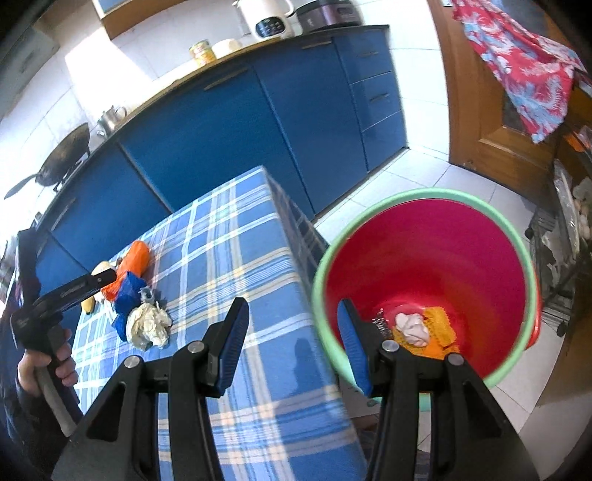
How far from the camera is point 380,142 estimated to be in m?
1.04

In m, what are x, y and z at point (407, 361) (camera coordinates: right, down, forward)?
(0.039, 0.041, 0.065)

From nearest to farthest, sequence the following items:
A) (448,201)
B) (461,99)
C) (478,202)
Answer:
(478,202) → (448,201) → (461,99)

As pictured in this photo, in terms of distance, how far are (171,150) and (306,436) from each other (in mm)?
711

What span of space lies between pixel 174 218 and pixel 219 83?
443 mm

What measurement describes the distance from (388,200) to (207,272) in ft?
0.81

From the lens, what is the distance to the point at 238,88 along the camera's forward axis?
570 mm

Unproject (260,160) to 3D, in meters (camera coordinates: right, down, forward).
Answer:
(-0.120, -0.295, 0.748)

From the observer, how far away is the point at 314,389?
145 millimetres

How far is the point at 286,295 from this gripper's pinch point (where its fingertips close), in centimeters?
8.2

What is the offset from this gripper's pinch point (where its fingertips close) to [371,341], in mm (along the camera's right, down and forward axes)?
(29, 1, -49)

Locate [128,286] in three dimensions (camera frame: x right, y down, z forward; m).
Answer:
(-0.215, 0.054, 0.233)

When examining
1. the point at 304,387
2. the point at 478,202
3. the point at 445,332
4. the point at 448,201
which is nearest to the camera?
the point at 304,387

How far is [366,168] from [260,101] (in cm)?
65.9

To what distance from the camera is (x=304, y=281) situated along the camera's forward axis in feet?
0.76

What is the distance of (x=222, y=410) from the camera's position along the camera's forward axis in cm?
15.2

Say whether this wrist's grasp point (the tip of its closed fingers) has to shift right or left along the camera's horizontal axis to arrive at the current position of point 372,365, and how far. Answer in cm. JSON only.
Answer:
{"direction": "right", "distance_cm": 2.6}

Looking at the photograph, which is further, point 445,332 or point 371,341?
point 445,332

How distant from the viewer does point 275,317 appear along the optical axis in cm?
19.8

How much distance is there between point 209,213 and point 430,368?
37.3 cm

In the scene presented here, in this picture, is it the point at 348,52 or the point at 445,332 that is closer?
the point at 445,332

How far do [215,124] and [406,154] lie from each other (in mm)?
1088

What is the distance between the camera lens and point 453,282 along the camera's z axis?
0.977ft

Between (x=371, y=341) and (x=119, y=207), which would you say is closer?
(x=371, y=341)

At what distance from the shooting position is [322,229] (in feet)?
3.33

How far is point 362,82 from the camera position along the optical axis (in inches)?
31.24

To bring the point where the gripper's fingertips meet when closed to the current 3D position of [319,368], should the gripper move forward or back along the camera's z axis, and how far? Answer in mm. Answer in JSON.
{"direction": "forward", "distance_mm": 25}
